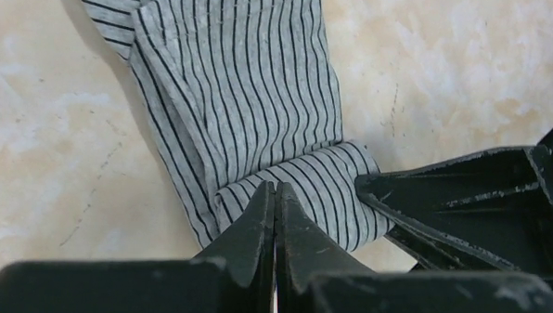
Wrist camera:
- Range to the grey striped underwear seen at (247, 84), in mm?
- The depth is 190 millimeters.
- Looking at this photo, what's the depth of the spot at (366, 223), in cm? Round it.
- The spot at (366, 223) sits about 20 centimeters away.
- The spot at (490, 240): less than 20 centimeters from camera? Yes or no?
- Yes.
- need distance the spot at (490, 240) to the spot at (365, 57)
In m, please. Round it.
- It comes to 0.12 meters.
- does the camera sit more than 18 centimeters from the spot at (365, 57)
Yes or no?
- Yes.
